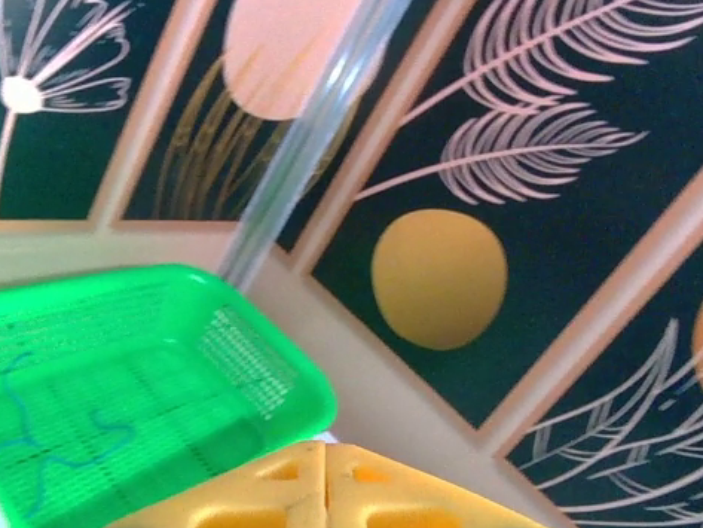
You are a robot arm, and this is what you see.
<question>Let me check the distance from the green basket @ [284, 390] to the surface at [61, 385]. (Unit: cm)</question>
<answer>Approx. 23.8 cm.</answer>
<question>Tell me which of the green basket @ [284, 390] and the surface at [61, 385] sits nearer to the lens.</question>
<answer>The surface at [61, 385].</answer>
<question>The surface at [216, 34] vs the surface at [37, 2]: how much deeper into the scene is the first in cm?</question>
<answer>Approx. 15.1 cm.</answer>
<question>Tell me if the surface at [259, 324] is nearer to the camera than 200 cm.</question>
<answer>Yes.</answer>
<question>Quick one: the surface at [513, 262] or the surface at [97, 37], which is farther out from the camera?</question>
<answer>The surface at [513, 262].</answer>
